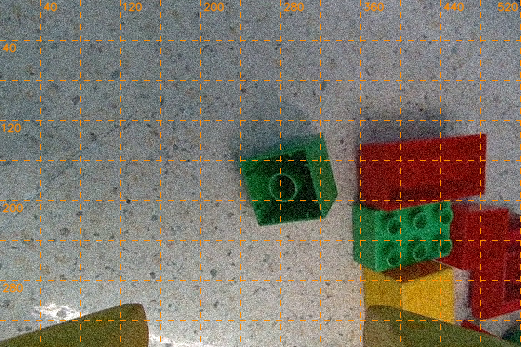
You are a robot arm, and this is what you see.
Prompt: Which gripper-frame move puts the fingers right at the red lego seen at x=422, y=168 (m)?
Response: 0.082 to the right / 0.008 up / 0.091 forward

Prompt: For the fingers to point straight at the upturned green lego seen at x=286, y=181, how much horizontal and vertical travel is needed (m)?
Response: 0.014 to the right / 0.006 up

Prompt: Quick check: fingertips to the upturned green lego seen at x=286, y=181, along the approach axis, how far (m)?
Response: 0.078

